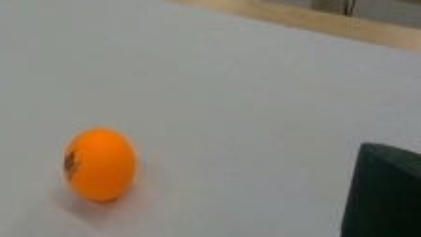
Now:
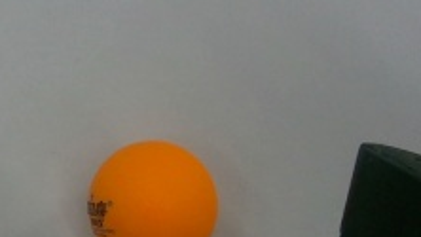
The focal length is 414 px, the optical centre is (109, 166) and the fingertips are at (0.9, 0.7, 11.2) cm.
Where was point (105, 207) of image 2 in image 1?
[73, 152]
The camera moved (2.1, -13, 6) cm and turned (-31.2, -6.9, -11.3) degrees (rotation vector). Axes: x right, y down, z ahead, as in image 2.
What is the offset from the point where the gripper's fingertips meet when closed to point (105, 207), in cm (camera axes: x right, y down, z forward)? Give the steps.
Match in image 1: (73, 152)
Lens distortion: small
With the camera's turn undone = (73, 152) rotated by (31.2, 6.9, 11.3) degrees = (152, -106)
Disparity in y = -106 - 207 = -313 px
Pixels from centre = -106 - 166 = -272 px
Depth = (focal length * move down - pixels from centre * move ahead) / disparity = (414 * (-13) - (-272) * 6) / (-313) = (-5382 - (-1632)) / (-313) = -3750 / (-313) = 12.0 cm
Right of the camera = (x - centre x) * depth / focal length = (105 - 109) * 12.0 / 414 = -0.1 cm
Down from the camera = (y - centre y) * depth / focal length = (207 - 166) * 12.0 / 414 = 1.2 cm
From the fingertips = (right, down, depth) - fingertips = (-0.1, 1.2, 12.0) - (0.9, 0.7, 11.2) = (-1.0, 0.5, 0.8) cm
If I closed now, would that point be between the fingertips? maybe
